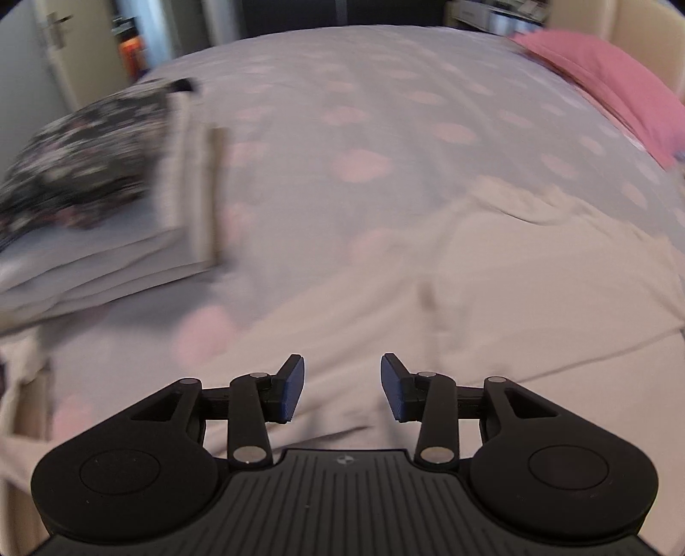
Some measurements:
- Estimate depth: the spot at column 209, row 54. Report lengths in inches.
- 35.9 in.
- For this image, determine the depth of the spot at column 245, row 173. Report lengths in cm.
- 39.5 cm.
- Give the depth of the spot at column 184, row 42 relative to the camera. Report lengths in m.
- 2.482 m.
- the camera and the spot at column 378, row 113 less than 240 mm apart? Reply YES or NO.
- NO.
